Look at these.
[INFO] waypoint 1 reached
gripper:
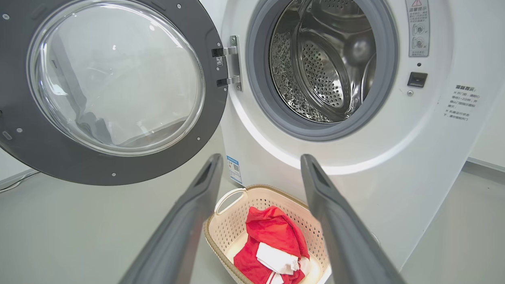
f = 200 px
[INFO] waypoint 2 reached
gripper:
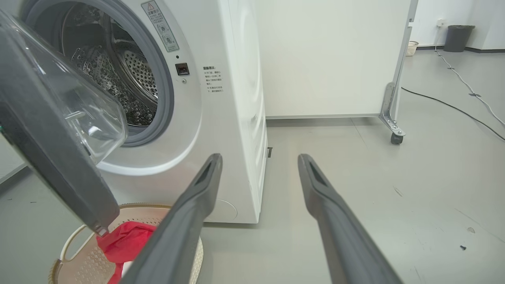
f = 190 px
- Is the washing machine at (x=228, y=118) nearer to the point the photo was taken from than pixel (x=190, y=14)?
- No.
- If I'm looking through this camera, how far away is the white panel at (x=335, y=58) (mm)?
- Roughly 783 mm.
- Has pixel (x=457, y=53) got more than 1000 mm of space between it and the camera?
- Yes.
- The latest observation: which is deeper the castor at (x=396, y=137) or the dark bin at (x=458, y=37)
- The dark bin is the more distant one.
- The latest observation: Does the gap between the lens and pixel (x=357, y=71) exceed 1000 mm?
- No.
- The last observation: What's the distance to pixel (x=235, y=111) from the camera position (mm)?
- 354 mm.
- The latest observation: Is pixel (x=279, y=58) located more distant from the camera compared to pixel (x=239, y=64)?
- Yes.
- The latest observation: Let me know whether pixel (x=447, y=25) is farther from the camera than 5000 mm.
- No.
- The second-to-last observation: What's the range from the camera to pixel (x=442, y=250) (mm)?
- Around 481 mm.
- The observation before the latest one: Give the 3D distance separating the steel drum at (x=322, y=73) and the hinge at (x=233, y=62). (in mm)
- I'd say 390 mm.
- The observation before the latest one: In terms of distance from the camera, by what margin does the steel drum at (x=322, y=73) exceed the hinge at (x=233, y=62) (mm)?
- The steel drum at (x=322, y=73) is farther by 237 mm.
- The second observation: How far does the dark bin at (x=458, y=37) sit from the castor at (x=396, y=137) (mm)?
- 2299 mm or so.
